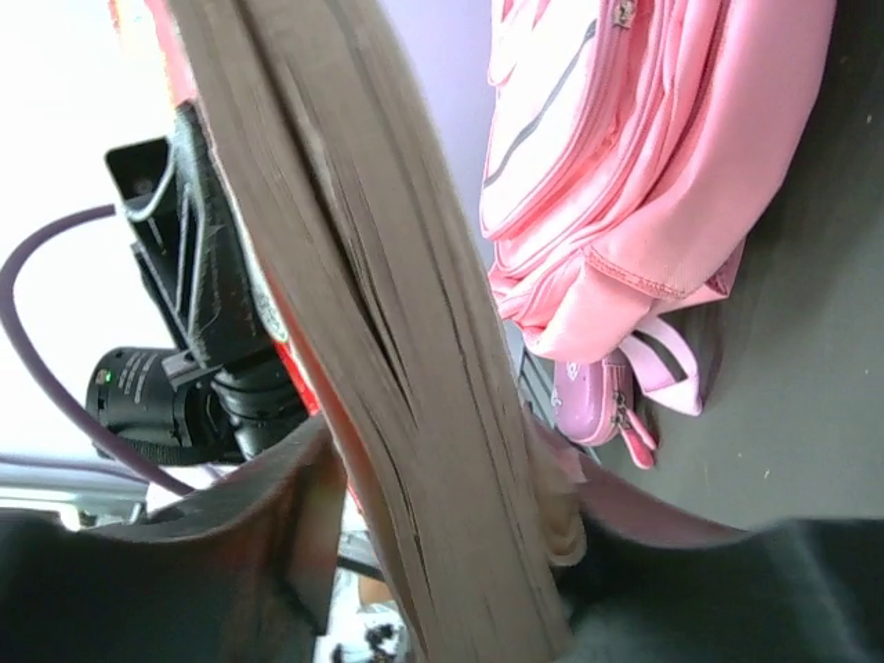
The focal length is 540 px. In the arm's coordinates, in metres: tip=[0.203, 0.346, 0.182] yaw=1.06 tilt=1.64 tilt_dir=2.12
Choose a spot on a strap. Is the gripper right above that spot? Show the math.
Strap: pixel (680, 394)
Where the gripper would land: right of the image
Offset right in the image ≈ -0.052 m
Offset up in the image ≈ 0.152 m
Image right, in the arm's axes = (cos(yaw), sin(yaw)) = (cos(1.06), sin(1.06)) = (0.489, 0.872)
Image up, in the arm's axes = (-sin(yaw), cos(yaw)) = (-0.872, 0.489)
Move = offset right × image right + offset up × image up = -0.052 × (0.489, 0.872) + 0.152 × (-0.872, 0.489) = (-0.158, 0.029) m
Target = tip + move = (0.203, 0.346) + (-0.158, 0.029) = (0.045, 0.375) m
Distance to move = √((-0.158)² + 0.029²) = 0.161 m
Lined up (within 0.02 m)? 0.161 ≥ 0.02, so no
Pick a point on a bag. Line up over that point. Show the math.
Bag: pixel (652, 116)
Where the gripper would land: right of the image
Offset right in the image ≈ 0.092 m, after correcting for the viewing angle (in raw pixels, the point is left of the landing spot)
Offset up in the image ≈ 0.135 m
Image right, in the arm's axes = (cos(yaw), sin(yaw)) = (cos(1.06), sin(1.06)) = (0.489, 0.872)
Image up, in the arm's axes = (-sin(yaw), cos(yaw)) = (-0.872, 0.489)
Move = offset right × image right + offset up × image up = 0.092 × (0.489, 0.872) + 0.135 × (-0.872, 0.489) = (-0.073, 0.146) m
Target = tip + move = (0.203, 0.346) + (-0.073, 0.146) = (0.130, 0.492) m
Distance to move = √((-0.073)² + 0.146²) = 0.163 m
Lined up before moving (within 0.02 m)? 0.163 ≥ 0.02, so no
